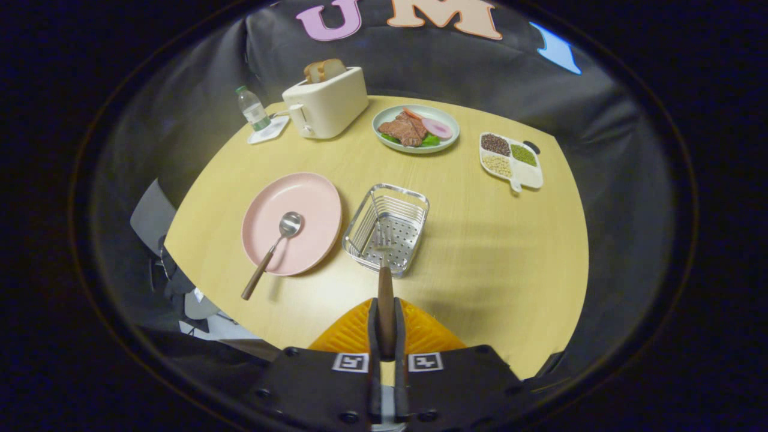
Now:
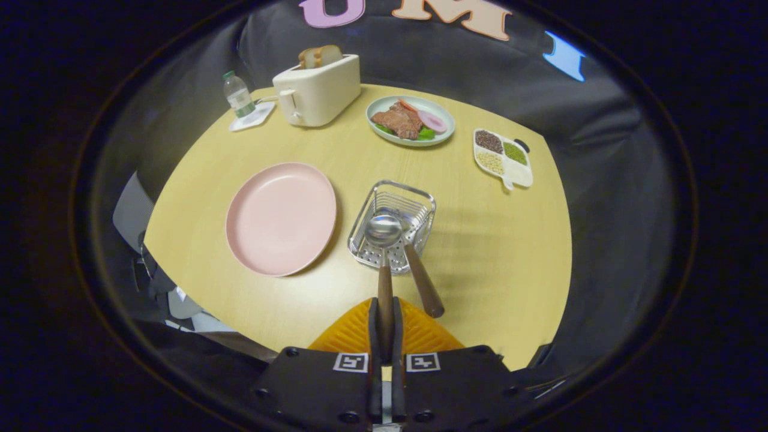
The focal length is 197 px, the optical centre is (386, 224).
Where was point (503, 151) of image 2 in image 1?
[510, 153]
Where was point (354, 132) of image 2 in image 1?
[362, 143]
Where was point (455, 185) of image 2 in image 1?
[461, 189]
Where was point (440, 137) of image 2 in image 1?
[444, 143]
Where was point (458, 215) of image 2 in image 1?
[464, 218]
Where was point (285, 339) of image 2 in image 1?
[287, 339]
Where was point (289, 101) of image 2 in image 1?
[299, 114]
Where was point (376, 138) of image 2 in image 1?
[383, 147]
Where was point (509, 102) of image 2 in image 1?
[514, 104]
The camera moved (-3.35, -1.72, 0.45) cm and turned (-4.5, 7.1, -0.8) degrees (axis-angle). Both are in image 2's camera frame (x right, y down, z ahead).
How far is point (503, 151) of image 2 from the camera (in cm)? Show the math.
Same point in image 1: (510, 153)
Lens distortion: too large to triangulate
Depth by eye ≈ 39.0 cm
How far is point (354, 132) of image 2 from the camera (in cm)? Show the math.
Same point in image 1: (362, 143)
Lens distortion: too large to triangulate
Depth by eye ≈ 39.9 cm
